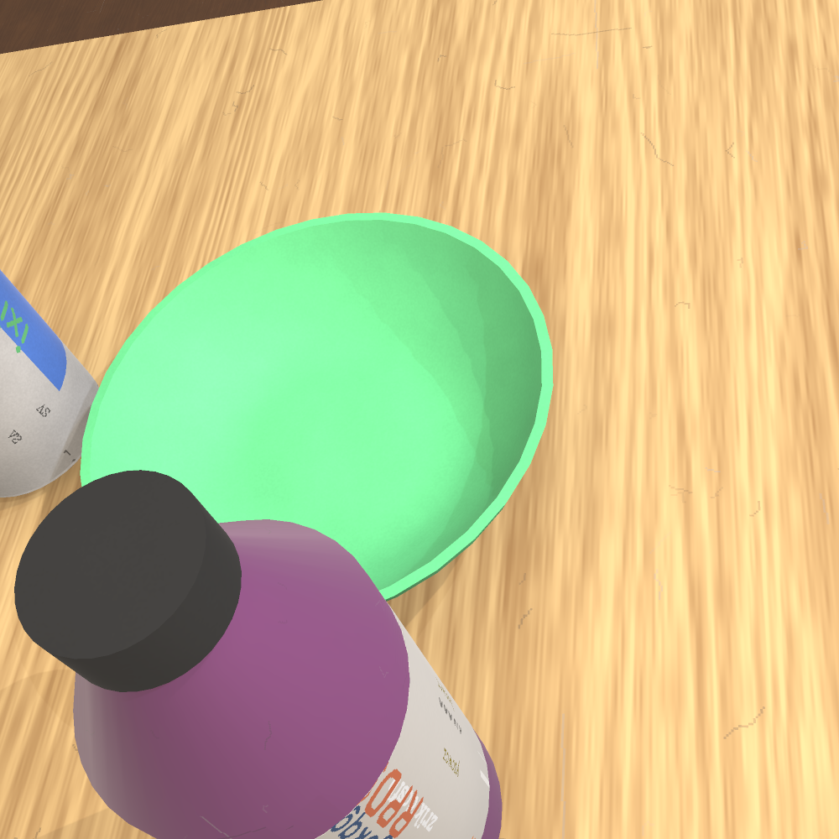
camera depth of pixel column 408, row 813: 204 millimeters
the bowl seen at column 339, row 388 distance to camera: 342 millimeters
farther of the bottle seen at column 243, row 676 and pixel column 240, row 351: pixel column 240, row 351
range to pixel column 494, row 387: 318 millimeters
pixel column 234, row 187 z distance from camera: 415 millimeters
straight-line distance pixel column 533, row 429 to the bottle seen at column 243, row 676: 133 millimeters
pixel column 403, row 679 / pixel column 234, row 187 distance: 267 millimeters
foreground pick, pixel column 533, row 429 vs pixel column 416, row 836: pixel column 416, row 836
